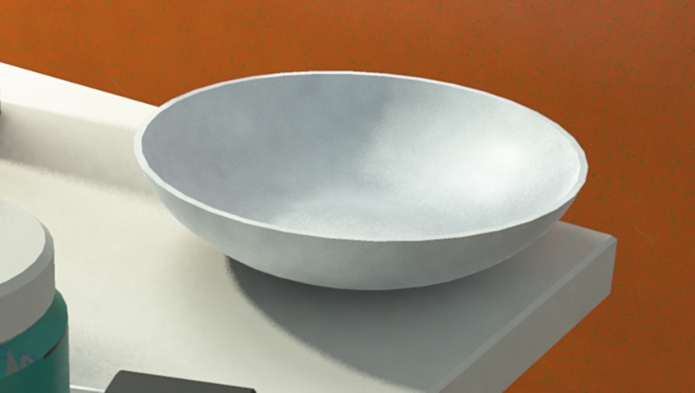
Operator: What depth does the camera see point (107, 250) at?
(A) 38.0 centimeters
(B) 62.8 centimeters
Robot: B
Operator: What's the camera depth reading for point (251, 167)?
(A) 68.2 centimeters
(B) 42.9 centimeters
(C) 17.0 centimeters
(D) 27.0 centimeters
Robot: A
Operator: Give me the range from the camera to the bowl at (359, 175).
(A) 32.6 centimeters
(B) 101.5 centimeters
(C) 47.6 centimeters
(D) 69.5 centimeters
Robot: D
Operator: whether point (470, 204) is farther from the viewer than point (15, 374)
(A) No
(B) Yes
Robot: B
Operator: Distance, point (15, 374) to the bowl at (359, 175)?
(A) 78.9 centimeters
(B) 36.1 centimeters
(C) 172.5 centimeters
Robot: B
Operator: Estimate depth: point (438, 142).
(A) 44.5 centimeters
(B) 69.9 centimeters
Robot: B
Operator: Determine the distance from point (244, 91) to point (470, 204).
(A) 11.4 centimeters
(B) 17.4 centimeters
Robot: A
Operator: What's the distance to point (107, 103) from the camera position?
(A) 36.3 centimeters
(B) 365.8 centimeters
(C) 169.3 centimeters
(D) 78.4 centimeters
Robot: D
